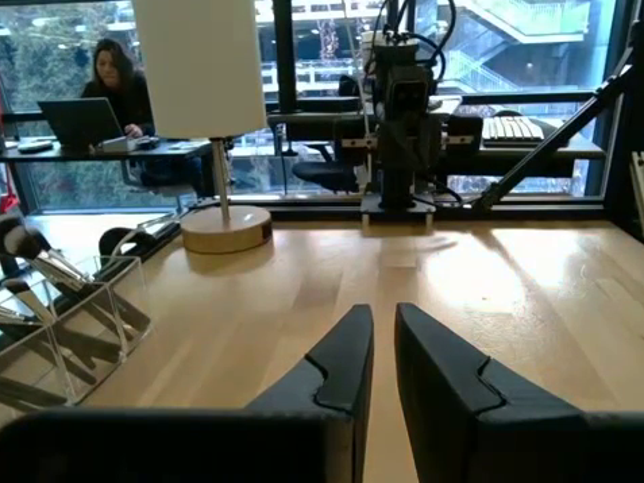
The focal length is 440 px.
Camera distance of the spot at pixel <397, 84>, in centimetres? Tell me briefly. The spot at pixel <397, 84> lies at roughly 55.0 centimetres from the camera.
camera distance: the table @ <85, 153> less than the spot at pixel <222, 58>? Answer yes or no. no
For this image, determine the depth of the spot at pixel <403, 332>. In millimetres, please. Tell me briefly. Along the camera's viewing axis, the spot at pixel <403, 332> is 85 millimetres out.
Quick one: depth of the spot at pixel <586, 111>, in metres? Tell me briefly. The spot at pixel <586, 111> has a depth from the camera of 0.649 metres.
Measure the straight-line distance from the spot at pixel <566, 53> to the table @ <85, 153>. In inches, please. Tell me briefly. The straight-line distance between the spot at pixel <566, 53> and the table @ <85, 153> is 112.8 inches.
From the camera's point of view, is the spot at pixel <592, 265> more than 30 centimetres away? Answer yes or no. yes
